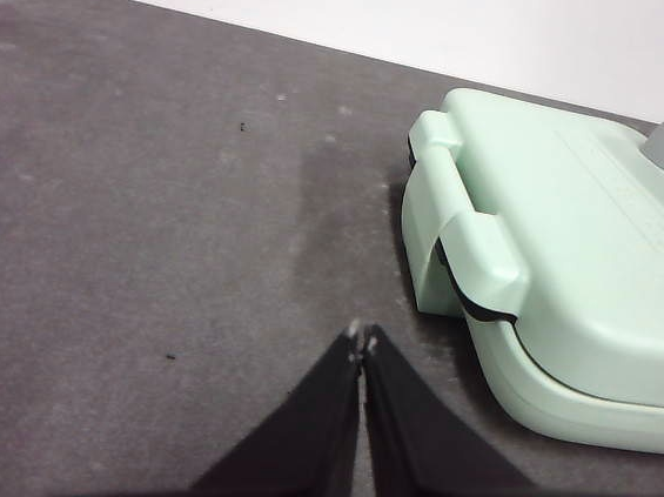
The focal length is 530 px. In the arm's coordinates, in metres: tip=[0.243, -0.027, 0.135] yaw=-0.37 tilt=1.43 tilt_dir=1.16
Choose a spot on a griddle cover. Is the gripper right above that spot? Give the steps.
Griddle cover: at (590, 249)
Going straight down, the gripper lands: below the image
Gap right in the image ≈ 0.110 m
Gap up in the image ≈ 0.111 m
Image right, in the arm's axes = (cos(yaw), sin(yaw)) = (cos(-0.37), sin(-0.37)) = (0.932, -0.362)
Image up, in the arm's axes = (-sin(yaw), cos(yaw)) = (0.362, 0.932)
Move = gap right * image right + gap up * image up = 0.110 * (0.932, -0.362) + 0.111 * (0.362, 0.932) = (0.143, 0.064) m
Target = tip + move = (0.243, -0.027) + (0.143, 0.064) = (0.386, 0.037) m
Distance to move = sqrt(0.143^2 + 0.064^2) = 0.157 m
Lined up (within 0.02 m)? 0.157 >= 0.02, so no
